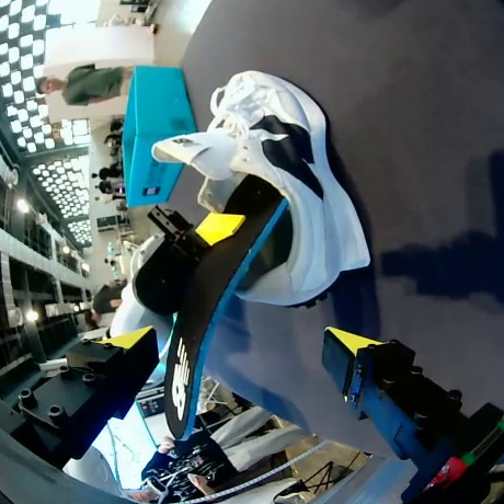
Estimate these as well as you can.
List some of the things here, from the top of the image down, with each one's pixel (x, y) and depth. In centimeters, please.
1. teal box: [158, 104], 44.7 cm
2. white sneaker: [264, 126], 19.8 cm

